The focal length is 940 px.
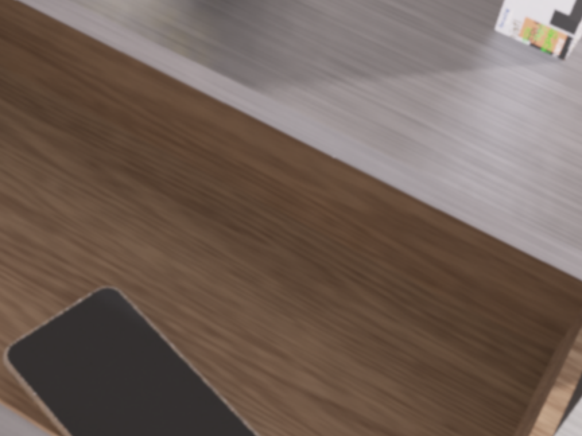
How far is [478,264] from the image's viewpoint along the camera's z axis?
1.605 ft

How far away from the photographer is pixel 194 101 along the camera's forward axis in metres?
0.524

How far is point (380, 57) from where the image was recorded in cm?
44.2

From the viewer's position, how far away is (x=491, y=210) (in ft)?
1.284

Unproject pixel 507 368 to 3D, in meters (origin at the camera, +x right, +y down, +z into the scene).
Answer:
(0.115, 0.080, 0.496)

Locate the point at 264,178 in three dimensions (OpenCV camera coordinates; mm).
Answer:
(-15, -23, 536)

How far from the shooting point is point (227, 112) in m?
0.515

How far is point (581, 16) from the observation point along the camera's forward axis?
43.3 centimetres

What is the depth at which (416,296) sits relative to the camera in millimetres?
520

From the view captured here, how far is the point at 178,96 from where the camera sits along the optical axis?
528mm

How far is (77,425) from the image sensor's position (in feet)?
1.452

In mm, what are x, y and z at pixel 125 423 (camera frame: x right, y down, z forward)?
(-79, 99, 446)
